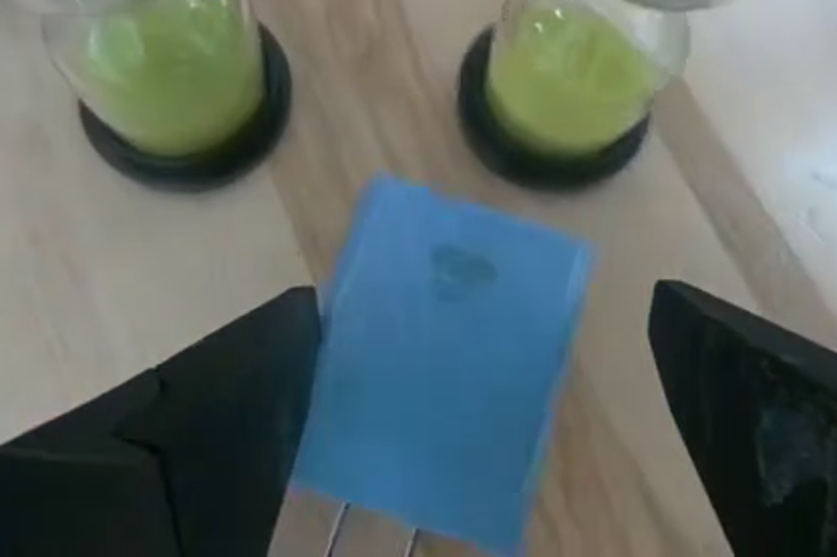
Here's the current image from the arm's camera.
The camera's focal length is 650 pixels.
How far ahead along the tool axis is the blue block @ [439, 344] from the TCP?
0.7 cm
